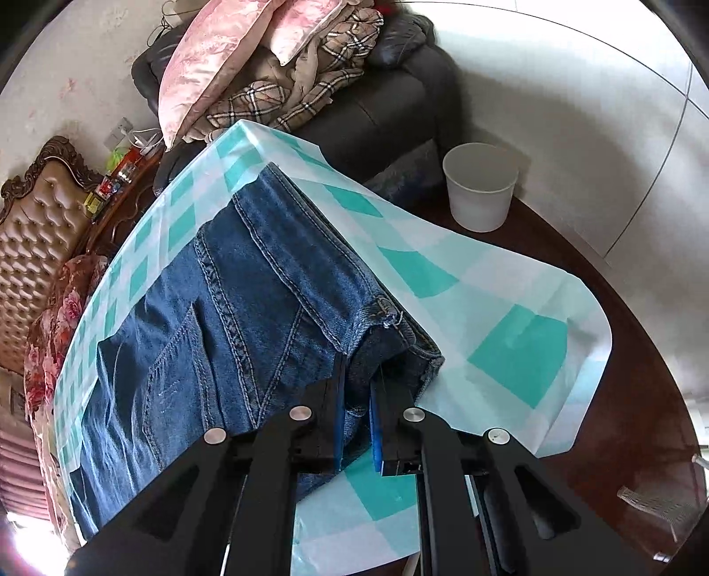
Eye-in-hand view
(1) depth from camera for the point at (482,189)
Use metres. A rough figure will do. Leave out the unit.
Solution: 0.74
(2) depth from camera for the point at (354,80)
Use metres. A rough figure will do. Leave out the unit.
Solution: 0.55
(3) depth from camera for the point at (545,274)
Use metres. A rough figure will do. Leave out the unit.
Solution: 0.17
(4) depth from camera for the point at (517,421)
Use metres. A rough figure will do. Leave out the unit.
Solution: 0.12
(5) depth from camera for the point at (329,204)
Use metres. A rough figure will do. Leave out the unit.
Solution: 0.23
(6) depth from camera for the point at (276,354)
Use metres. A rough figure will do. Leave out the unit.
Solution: 0.14
